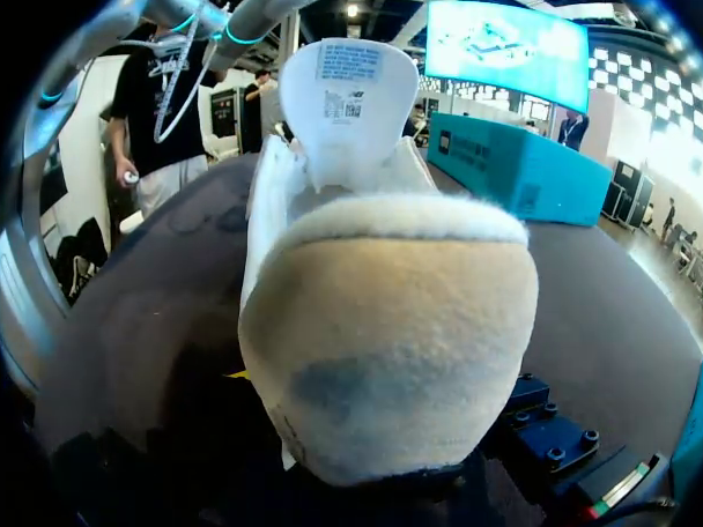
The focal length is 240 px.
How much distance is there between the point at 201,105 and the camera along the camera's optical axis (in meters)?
3.120

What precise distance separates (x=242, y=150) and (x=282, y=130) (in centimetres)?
133.7

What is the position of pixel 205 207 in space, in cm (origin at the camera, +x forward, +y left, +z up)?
(35.7, 25.2, 9.8)

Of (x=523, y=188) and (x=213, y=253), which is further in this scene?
(x=523, y=188)

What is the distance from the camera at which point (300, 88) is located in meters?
0.109

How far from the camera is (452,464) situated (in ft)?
0.139

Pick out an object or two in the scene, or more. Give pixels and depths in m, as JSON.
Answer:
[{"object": "white tongue", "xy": [345, 96], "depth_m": 0.119}]

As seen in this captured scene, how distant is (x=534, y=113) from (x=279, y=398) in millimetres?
4455

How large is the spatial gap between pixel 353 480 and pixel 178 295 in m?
0.217

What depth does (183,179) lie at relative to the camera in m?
0.838

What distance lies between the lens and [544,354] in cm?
12.8

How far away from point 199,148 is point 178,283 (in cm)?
98.9

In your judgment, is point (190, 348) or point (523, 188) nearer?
point (190, 348)

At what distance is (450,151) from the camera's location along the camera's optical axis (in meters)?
0.458

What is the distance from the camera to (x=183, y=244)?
0.856ft

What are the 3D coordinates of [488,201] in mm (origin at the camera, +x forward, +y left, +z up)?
(346, -222, 105)

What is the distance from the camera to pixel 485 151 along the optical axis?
334 millimetres

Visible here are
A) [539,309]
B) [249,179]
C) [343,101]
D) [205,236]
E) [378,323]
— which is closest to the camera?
[378,323]
